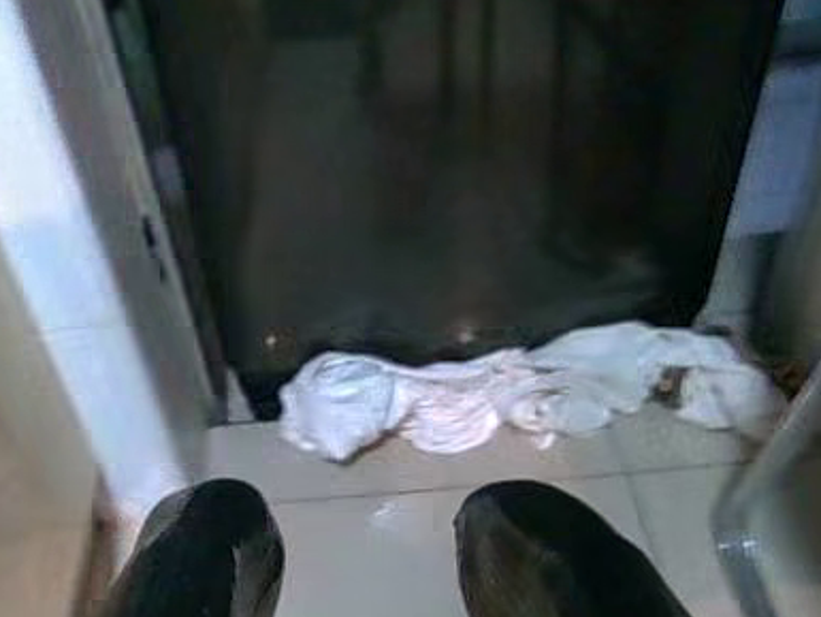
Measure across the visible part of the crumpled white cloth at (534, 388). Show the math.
Physical size ≈ 54.6 cm
Edge pixels: (283, 407), (763, 371)
Apparent size = √((763 - 283)² + (407 - 371)²) = 481 px
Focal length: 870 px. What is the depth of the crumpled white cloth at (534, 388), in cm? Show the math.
Depth = focal length × physical size / apparent size = 870 × 54.6 / 481 = 98.8 cm
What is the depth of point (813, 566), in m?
0.836
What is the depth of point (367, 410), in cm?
101.1
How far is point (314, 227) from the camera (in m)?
0.985
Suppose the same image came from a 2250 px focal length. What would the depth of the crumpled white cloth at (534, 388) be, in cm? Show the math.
Depth = focal length × physical size / apparent size = 2250 × 54.6 / 481 = 255.4 cm
